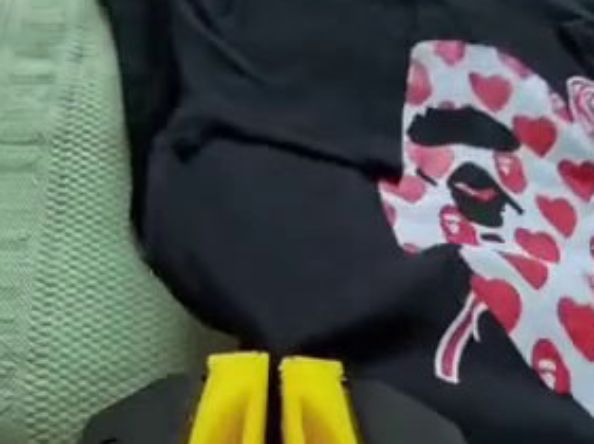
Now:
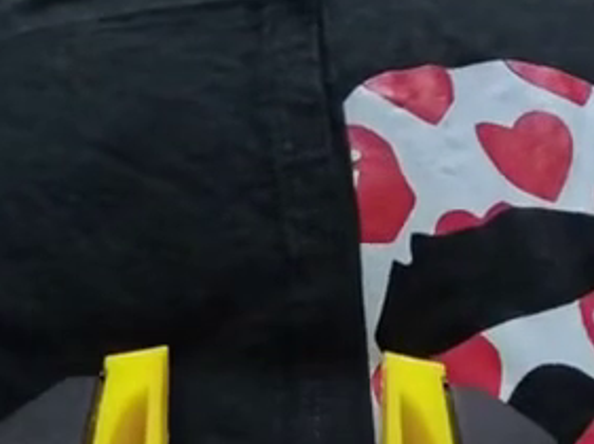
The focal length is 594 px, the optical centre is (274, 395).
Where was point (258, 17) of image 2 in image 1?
[393, 8]
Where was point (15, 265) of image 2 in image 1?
[275, 87]
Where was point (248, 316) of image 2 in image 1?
[369, 132]
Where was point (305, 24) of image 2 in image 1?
[413, 17]
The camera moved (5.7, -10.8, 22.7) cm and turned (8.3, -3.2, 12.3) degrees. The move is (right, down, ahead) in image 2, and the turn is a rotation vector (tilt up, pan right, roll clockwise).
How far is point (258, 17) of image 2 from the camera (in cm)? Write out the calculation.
In image 1: (393, 8)
Lens distortion: too large to triangulate
Depth by eye ≈ 18.2 cm
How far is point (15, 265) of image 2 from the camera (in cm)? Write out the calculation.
In image 1: (275, 87)
Lens distortion: too large to triangulate
Depth by eye ≈ 15.7 cm
